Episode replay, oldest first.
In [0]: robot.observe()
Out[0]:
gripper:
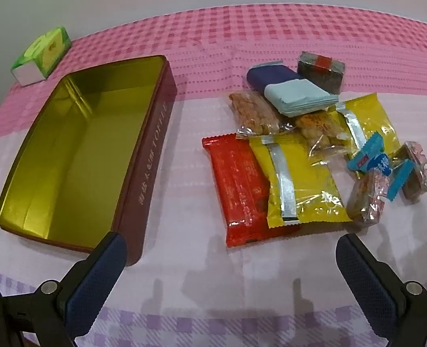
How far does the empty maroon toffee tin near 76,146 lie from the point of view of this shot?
28.6 cm
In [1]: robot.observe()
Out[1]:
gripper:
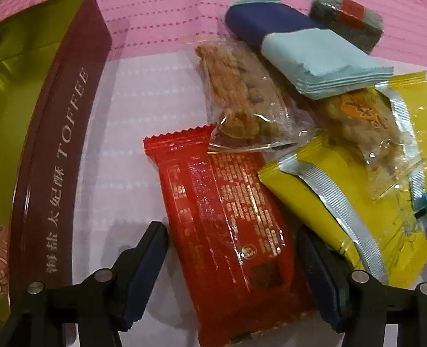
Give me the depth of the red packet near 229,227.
10.9 cm
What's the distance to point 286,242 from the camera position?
10.7 cm
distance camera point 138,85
15.3 cm
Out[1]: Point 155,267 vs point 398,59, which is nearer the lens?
point 155,267
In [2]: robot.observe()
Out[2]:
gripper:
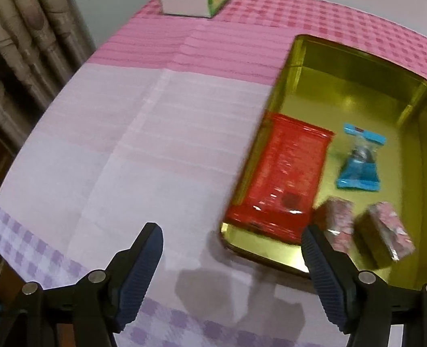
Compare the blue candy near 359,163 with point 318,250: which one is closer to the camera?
point 318,250
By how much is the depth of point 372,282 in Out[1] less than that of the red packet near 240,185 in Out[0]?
14.4 cm
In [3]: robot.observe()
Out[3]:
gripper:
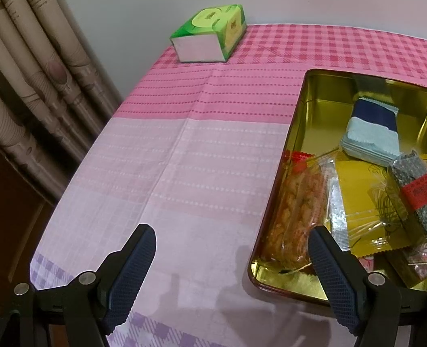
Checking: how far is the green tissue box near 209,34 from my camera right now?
35.2 cm
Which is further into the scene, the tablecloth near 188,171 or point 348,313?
the tablecloth near 188,171
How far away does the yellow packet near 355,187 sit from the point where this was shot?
17.2 cm
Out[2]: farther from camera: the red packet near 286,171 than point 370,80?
no
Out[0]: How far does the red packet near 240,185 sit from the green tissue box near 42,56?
48.7 cm
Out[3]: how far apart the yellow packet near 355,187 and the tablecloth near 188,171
17.2 cm
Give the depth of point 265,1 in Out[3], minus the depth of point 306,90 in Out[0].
18.3 cm
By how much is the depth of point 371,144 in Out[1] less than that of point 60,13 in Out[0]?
31.5 cm
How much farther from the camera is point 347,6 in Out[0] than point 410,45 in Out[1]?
23.3 cm
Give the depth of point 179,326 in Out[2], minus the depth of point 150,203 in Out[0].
-7.3 cm
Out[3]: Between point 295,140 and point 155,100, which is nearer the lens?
point 295,140
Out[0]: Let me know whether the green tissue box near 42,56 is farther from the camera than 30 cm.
yes
